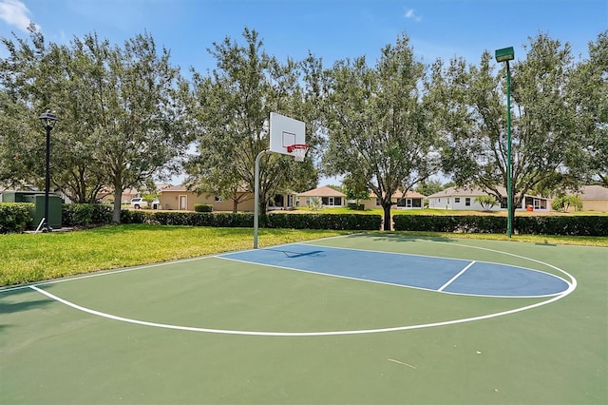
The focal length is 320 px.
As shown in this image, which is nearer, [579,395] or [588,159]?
[579,395]

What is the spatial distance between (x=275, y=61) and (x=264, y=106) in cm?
263

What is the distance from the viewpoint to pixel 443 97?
16.7 metres

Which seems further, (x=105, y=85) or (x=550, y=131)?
(x=105, y=85)

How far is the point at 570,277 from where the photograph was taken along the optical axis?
7176 mm

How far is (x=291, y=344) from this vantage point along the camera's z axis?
11.9ft

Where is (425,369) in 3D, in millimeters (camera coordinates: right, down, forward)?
(1149, 1582, 3055)

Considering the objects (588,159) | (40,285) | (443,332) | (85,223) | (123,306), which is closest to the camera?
(443,332)

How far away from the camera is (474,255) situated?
33.5 feet

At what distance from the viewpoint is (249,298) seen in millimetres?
5402

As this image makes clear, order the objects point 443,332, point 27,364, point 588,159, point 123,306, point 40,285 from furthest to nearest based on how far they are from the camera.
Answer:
point 588,159 > point 40,285 > point 123,306 > point 443,332 > point 27,364

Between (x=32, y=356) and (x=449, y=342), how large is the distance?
4457 millimetres

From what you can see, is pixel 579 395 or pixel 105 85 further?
pixel 105 85

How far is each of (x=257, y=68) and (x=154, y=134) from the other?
6960 mm

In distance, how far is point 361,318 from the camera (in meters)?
4.48

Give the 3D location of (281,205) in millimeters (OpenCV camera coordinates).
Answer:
(-2947, 439, 42500)

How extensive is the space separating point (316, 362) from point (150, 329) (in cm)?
222

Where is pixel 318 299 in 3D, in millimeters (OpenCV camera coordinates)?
(244, 1610, 5324)

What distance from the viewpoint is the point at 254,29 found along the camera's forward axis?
17703 millimetres

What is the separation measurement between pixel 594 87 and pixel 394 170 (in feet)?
30.4

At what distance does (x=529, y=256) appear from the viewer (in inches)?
396

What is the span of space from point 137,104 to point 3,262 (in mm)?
12084

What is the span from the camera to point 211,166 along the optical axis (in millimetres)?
17984
